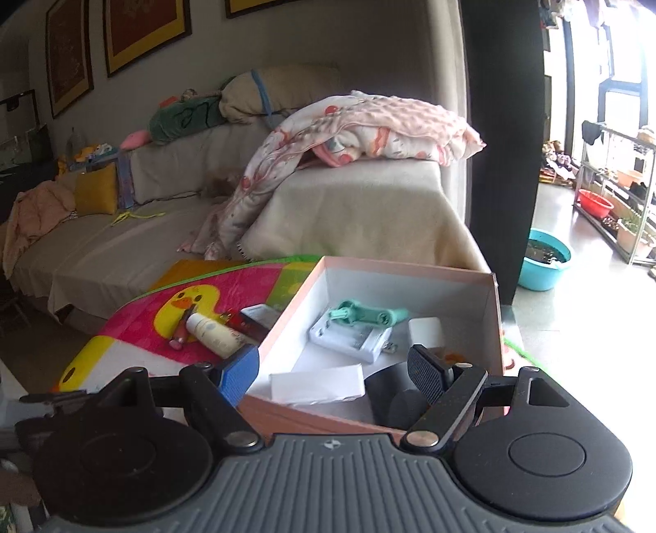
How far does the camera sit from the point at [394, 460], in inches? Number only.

2

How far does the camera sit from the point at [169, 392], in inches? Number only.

3

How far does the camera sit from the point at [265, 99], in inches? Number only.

36

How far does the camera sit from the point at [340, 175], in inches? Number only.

17

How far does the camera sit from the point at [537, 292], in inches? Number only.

45

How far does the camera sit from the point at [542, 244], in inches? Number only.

48

